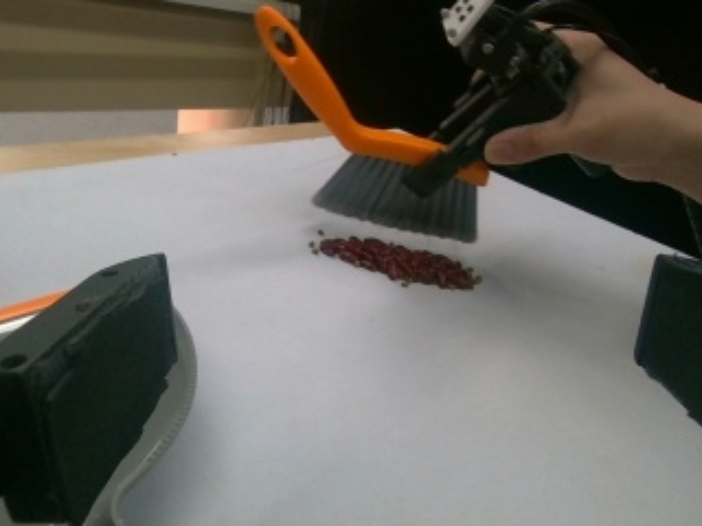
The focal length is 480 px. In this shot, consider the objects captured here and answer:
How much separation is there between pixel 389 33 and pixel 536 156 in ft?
3.531

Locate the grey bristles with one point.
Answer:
(395, 200)

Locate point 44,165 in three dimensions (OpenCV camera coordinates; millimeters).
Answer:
(-271, -87, 422)

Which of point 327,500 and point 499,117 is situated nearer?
point 327,500

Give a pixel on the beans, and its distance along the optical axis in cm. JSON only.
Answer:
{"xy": [398, 261], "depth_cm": 38.5}

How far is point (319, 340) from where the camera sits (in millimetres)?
285

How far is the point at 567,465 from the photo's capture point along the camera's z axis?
0.801 ft

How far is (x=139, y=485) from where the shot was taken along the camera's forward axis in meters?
0.187

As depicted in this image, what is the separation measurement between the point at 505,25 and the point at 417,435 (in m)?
0.240

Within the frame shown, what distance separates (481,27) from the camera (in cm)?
28.8

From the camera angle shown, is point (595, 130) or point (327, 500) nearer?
point (327, 500)

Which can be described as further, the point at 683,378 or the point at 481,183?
the point at 481,183

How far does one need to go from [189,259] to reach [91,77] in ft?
4.752

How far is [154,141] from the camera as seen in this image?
0.532 m

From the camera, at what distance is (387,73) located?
4.169ft

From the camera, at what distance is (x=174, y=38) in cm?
157.7

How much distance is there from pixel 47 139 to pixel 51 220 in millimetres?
1400

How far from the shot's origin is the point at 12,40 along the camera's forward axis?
1.287 metres

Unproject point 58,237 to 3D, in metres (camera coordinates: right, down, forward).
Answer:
(-0.194, -0.017, 0.315)
